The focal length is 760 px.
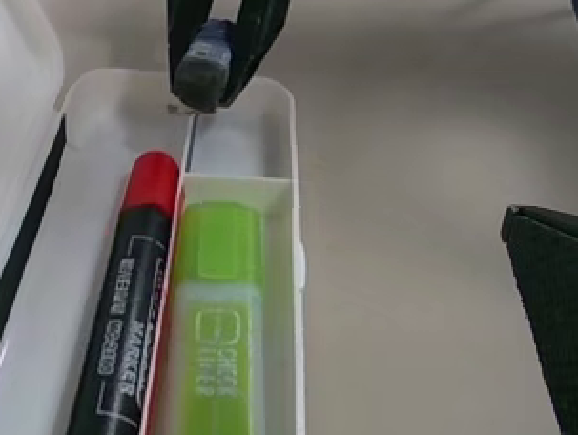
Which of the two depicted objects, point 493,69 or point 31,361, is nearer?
point 31,361

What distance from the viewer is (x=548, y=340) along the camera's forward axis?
0.10m

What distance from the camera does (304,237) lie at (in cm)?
26.3

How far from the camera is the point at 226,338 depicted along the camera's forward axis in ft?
0.70

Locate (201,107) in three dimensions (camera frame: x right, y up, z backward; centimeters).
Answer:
(-3.0, 3.7, -25.0)

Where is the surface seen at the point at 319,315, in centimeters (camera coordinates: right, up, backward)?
(0.9, -3.1, -24.0)

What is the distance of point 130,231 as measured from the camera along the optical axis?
0.23 meters

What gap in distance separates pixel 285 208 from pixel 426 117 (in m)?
0.09

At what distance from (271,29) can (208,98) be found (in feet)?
0.11

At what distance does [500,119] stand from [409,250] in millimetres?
87

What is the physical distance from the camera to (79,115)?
0.28 metres

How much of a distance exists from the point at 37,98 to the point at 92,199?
0.04m

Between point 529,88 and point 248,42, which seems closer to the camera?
point 248,42

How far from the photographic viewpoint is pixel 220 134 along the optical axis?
28.1cm

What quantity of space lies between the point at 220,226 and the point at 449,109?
4.94 inches

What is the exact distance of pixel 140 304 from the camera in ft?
0.70

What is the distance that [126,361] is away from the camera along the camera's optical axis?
20.0 centimetres

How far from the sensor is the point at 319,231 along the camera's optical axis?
0.870 ft

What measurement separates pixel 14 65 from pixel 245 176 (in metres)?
0.09

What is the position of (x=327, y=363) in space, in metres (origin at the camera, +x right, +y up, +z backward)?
(0.011, -0.043, -0.229)
